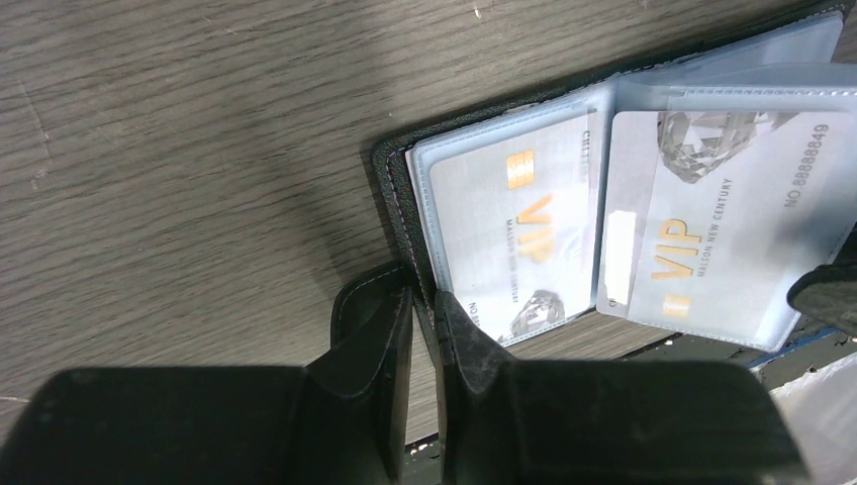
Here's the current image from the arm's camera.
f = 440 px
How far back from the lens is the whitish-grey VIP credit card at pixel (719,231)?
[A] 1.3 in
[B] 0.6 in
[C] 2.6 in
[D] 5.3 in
D

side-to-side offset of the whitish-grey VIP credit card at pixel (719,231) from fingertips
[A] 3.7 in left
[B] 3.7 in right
B

